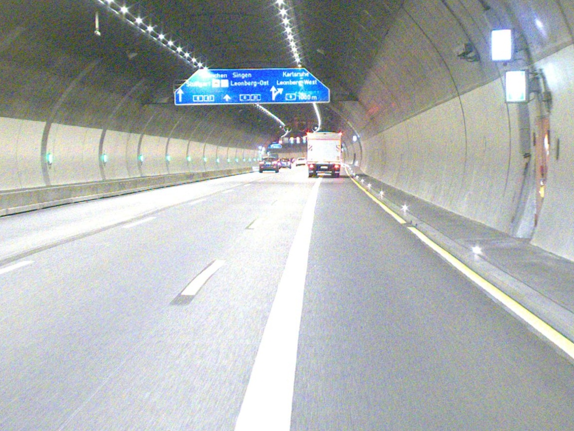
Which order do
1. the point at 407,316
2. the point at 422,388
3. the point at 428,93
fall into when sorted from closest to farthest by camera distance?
the point at 422,388 < the point at 407,316 < the point at 428,93

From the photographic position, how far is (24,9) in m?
56.6

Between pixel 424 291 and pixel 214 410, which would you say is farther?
pixel 424 291

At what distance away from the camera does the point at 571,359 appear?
1307cm

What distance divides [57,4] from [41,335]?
4645 cm

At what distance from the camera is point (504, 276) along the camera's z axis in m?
21.2

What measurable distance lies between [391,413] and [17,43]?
51731 millimetres

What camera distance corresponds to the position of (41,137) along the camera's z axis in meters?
76.0

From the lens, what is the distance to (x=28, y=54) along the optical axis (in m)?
63.9

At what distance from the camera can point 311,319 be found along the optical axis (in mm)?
16153

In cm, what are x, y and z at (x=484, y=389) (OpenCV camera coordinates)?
(132, 115, 1141)

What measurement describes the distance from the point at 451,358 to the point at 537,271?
28.9 feet

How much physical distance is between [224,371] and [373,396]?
151 cm

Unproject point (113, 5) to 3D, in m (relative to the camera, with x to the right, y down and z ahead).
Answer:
(-6.71, -8.03, 66.05)

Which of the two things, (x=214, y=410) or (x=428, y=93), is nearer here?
(x=214, y=410)

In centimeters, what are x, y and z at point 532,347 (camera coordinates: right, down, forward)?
(200, 107, 1393)

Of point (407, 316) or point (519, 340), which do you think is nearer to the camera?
point (519, 340)

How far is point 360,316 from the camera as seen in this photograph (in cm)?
1648

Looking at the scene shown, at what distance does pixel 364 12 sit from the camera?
57091 mm

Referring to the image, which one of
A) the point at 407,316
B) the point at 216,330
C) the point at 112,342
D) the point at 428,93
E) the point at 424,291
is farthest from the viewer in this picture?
the point at 428,93

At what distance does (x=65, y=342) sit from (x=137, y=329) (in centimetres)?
124

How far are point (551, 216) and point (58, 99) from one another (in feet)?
164

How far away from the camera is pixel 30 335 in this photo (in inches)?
572
